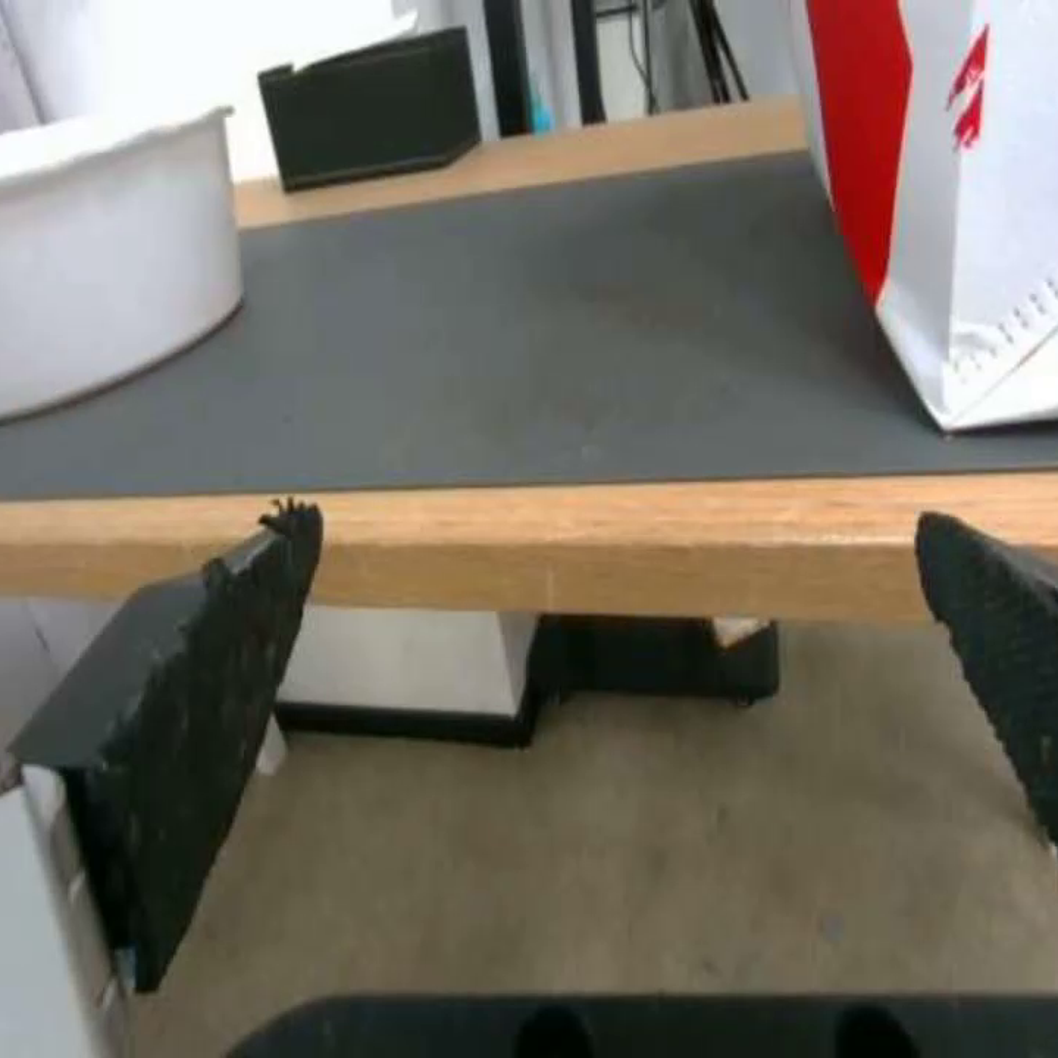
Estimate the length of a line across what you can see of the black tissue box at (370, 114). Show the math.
Physical span ≈ 22.0 cm
Opposite edges: (272, 136), (474, 91)
Apparent span = √((474 − 272)² + (136 − 91)²) = 207 px
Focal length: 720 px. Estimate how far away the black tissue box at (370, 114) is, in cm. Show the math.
Distance = focal length × physical span / apparent span = 720 × 22.0 / 207 = 76.5 cm
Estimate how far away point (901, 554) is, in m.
0.211
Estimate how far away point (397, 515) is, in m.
0.266
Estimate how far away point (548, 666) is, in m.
1.366
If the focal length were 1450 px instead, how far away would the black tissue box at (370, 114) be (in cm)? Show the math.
Distance = focal length × physical span / apparent span = 1450 × 22.0 / 207 = 154.1 cm
